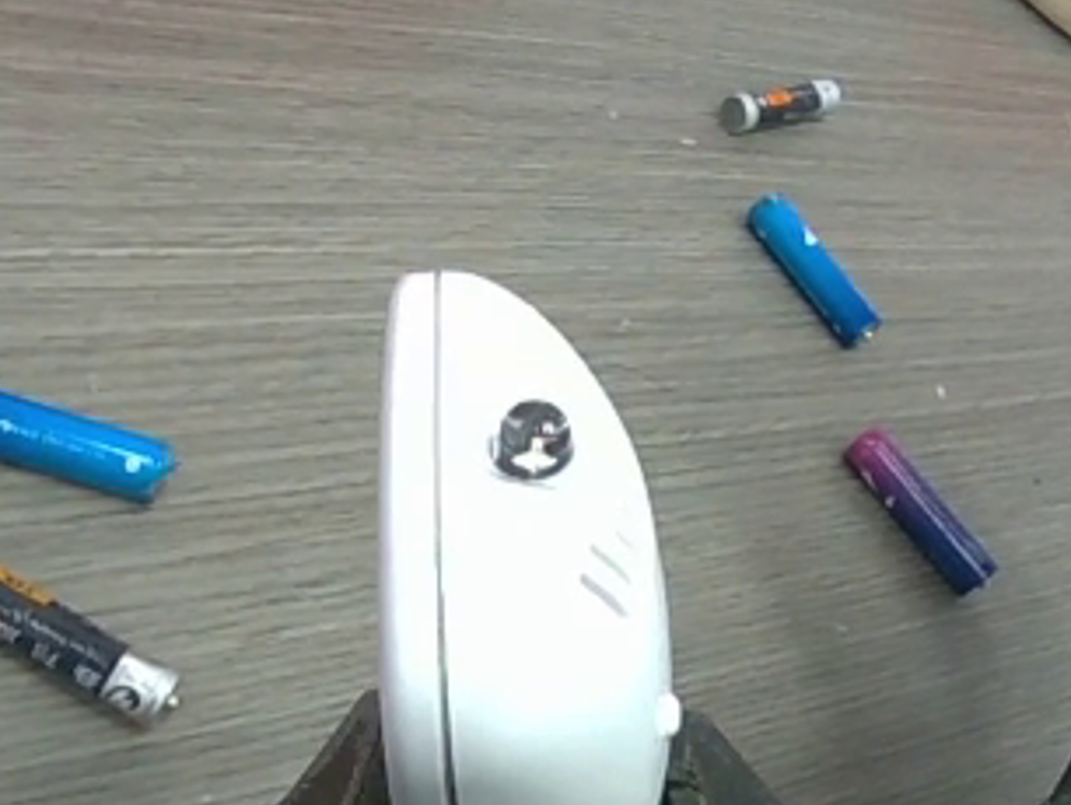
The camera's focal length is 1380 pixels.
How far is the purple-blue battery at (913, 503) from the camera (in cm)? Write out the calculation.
Real size ≈ 4.2 cm
Edges: (860, 439), (981, 584)
Size in pixels = √((981 − 860)² + (584 − 439)²) = 189 px
Distance from the camera = focal length × real size ÷ size in pixels = 1380 × 4.2 ÷ 189 = 30.7 cm
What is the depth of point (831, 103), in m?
0.378
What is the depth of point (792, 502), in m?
0.299
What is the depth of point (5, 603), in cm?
19.5
